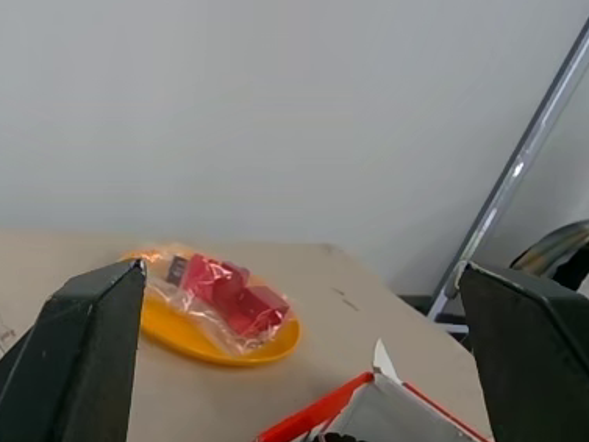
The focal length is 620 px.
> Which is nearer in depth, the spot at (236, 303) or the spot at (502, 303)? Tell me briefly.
Going with the spot at (502, 303).
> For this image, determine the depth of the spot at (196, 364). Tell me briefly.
Estimated at 0.508 meters.
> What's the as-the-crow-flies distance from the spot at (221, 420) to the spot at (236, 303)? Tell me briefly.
Straight line: 0.137 meters.
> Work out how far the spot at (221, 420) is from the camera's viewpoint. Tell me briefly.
Approximately 0.458 meters.
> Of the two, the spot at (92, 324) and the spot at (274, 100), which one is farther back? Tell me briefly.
That would be the spot at (274, 100).
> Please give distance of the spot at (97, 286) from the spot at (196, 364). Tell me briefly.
Just about 0.445 meters.
